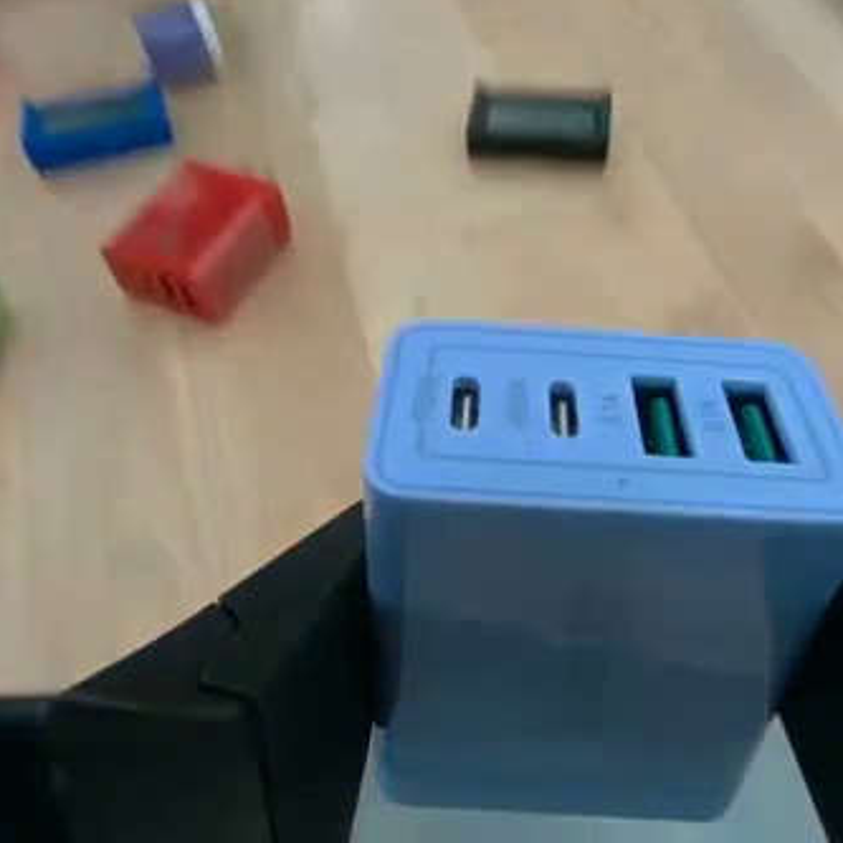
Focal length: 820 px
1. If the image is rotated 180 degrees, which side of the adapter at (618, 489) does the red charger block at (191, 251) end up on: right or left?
Right.
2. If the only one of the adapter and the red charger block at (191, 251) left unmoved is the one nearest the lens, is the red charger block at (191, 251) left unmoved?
No.
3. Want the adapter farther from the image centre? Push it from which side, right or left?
Left.
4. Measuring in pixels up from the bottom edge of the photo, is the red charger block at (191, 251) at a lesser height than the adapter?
No.
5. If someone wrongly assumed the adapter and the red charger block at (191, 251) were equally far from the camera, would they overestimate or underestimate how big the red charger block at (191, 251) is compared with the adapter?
Underestimate.
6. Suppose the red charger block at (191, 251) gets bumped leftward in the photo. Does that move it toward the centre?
No.
